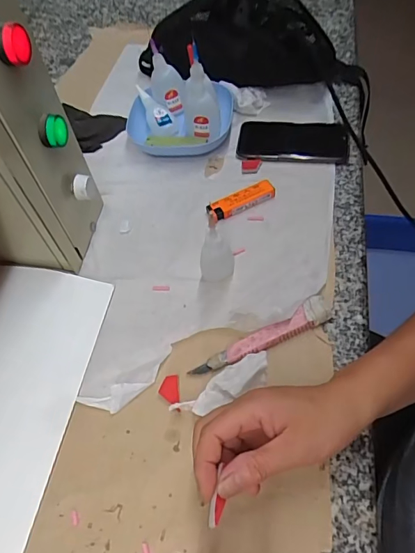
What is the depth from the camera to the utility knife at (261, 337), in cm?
40.4
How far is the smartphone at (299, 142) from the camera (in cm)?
55.6
